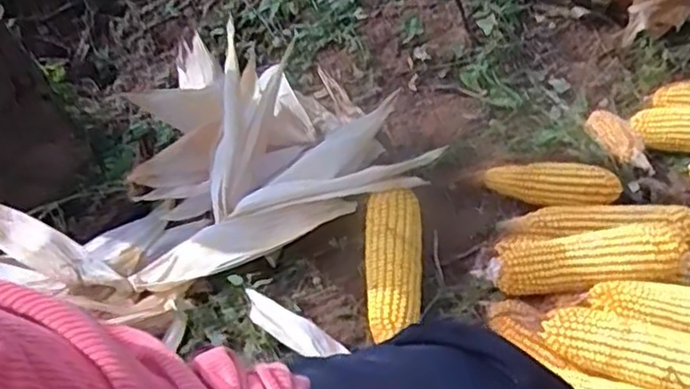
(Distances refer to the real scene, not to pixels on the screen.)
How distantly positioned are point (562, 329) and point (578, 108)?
1.408 feet

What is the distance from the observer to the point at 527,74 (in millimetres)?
1011

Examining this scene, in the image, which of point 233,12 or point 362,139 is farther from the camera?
point 233,12

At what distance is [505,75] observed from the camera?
1.003 meters

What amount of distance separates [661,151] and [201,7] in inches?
31.08

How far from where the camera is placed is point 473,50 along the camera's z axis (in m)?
1.013

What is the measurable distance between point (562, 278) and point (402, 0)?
0.560m

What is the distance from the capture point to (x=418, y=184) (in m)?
0.803

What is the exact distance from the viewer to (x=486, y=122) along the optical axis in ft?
3.084

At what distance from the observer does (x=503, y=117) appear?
0.943 metres

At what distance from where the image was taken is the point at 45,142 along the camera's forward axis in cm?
101.9

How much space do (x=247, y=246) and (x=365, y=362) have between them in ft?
1.440

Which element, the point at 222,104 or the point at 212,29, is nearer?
the point at 222,104

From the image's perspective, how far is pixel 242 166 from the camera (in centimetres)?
88.9

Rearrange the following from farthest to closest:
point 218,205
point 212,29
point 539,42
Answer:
1. point 212,29
2. point 539,42
3. point 218,205

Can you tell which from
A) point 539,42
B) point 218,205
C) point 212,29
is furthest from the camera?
point 212,29

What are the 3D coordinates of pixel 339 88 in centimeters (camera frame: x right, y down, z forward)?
(-0.9, -16.0, 104.0)

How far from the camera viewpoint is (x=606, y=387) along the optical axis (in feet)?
2.032

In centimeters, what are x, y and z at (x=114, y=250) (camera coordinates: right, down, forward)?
(-30.6, 7.4, 91.3)

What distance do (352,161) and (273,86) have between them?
171mm

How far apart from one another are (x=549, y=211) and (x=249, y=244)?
13.99 inches

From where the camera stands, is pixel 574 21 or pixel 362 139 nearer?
pixel 362 139

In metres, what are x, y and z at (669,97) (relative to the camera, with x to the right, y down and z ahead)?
(0.439, -0.131, 0.930)
